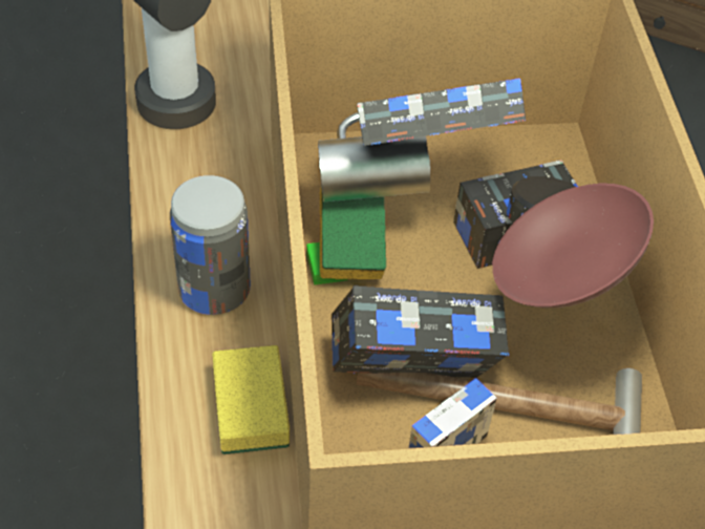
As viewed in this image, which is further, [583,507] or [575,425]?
[575,425]

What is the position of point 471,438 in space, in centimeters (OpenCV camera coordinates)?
(11.7, 17.0, 112.3)

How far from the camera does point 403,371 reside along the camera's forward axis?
1.163 m

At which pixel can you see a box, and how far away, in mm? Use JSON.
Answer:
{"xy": [441, 111], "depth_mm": 1119}

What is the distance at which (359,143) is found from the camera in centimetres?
120.6

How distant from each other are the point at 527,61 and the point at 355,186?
0.305m

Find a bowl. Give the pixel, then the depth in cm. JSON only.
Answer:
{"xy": [573, 246], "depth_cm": 115.2}

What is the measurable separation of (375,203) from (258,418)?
0.281 m

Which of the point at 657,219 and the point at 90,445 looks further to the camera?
the point at 90,445

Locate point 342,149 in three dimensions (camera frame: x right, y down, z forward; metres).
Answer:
(-0.010, -0.120, 1.201)

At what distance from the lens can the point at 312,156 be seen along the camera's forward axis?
1.393 m

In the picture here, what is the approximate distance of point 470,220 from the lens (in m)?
1.276

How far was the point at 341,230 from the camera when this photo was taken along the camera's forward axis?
4.066 feet

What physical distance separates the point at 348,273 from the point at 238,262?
4.93 inches

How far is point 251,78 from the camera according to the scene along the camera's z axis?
1.483m

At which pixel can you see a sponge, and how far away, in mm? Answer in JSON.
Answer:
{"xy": [353, 238], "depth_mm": 1237}

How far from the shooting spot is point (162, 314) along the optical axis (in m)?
1.237

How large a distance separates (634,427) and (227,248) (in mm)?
445

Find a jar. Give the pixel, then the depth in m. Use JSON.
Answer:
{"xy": [210, 245], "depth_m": 1.143}

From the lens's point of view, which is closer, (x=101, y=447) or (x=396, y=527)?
(x=396, y=527)

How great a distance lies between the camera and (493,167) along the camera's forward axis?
1395 millimetres
